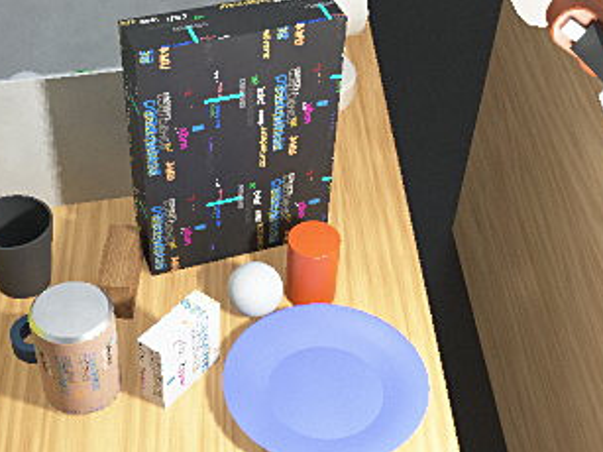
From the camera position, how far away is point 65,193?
1.136 meters

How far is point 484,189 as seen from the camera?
1.822 meters

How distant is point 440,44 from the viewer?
2.556 m

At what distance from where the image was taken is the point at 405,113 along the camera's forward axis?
2.340 m

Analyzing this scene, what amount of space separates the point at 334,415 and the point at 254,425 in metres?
0.080

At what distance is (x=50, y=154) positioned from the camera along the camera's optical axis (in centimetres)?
109.5

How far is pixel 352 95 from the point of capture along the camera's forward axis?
1.309 metres

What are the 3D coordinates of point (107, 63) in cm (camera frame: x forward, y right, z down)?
(133.9, -25.4, -21.1)

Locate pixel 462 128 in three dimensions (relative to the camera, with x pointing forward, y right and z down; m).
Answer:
(2.308, 0.362, -0.217)

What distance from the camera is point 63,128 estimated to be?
1.078 meters

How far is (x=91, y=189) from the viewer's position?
114.2 cm
